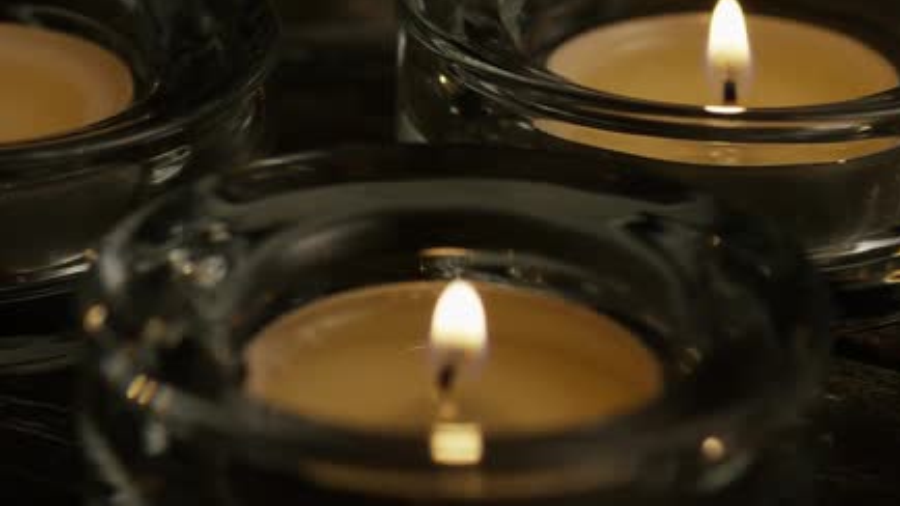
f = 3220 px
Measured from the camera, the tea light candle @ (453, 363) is 29.9 cm away.
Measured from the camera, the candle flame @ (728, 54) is 35.6 cm away.
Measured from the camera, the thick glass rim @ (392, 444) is 26.6 cm away.
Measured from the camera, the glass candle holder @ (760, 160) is 32.5 cm away.
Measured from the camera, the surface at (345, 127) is 37.7 cm away.
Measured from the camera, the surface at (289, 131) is 37.5 cm away.
